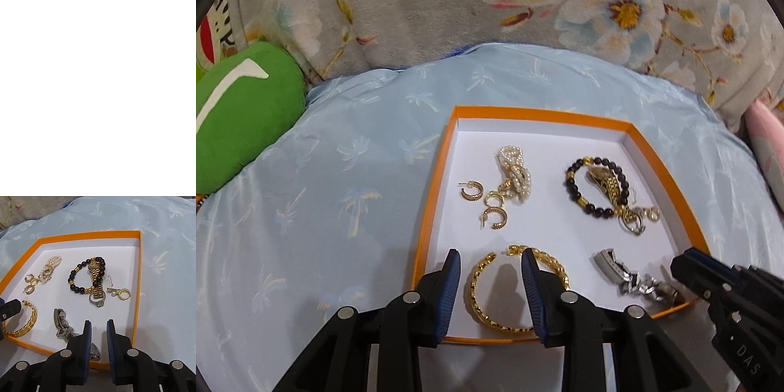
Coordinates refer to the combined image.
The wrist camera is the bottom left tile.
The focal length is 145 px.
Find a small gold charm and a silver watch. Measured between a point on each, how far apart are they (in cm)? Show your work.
Small gold charm: pixel (122, 293), depth: about 17.8 cm
Silver watch: pixel (62, 328), depth: about 15.3 cm
Gap across the image: about 7.8 cm
Depth gap = 17.8 - 15.3 = 2.5 cm
Distance = sqrt(gap across the image^2 + depth gap^2) = sqrt(7.8^2 + 2.5^2) = 8.2 cm
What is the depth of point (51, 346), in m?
0.14
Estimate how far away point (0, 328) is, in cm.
9.9
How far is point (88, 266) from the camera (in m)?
0.22
